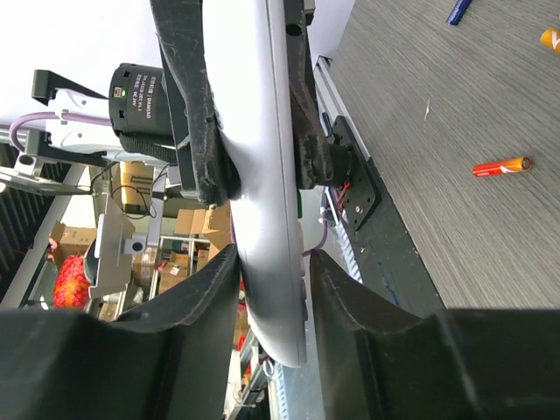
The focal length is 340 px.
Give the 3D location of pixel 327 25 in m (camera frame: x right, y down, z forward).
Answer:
(0.087, -0.344, 0.636)

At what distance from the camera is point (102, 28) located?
60.4cm

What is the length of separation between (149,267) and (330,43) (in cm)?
364.8

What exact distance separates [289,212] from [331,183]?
392 millimetres

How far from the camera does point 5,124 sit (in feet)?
2.321

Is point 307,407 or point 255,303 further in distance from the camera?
point 307,407

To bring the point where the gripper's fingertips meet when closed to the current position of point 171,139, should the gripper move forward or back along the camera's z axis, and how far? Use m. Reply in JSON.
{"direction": "forward", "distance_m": 0.096}

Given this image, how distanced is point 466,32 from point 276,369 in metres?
0.680

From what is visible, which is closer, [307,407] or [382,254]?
[382,254]

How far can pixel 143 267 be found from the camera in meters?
3.794

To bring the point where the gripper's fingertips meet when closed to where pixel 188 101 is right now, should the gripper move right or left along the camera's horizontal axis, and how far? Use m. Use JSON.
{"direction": "left", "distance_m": 0.028}

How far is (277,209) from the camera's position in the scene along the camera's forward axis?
10.0 centimetres

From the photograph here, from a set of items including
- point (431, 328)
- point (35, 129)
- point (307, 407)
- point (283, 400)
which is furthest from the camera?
point (283, 400)

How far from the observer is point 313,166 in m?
0.094

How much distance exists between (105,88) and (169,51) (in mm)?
668

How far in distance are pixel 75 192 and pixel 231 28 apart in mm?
845

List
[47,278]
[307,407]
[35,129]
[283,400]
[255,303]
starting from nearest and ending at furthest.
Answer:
[255,303] < [35,129] < [307,407] < [283,400] < [47,278]

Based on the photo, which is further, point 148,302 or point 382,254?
point 382,254

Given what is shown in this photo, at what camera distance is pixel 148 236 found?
81.3cm

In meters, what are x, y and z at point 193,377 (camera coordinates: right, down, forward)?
(-0.018, 0.035, 0.072)

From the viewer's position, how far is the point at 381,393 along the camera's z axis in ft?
0.187

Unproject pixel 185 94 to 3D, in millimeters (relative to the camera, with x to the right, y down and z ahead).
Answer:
(-32, -39, 115)

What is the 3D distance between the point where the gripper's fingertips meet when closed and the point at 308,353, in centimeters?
48.9

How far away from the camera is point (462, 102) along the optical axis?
309 mm

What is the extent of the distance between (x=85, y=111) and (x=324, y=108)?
406 millimetres

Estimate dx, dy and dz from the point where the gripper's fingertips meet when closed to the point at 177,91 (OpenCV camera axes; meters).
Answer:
(-0.046, -0.073, 0.009)

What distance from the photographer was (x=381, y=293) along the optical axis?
0.395 metres
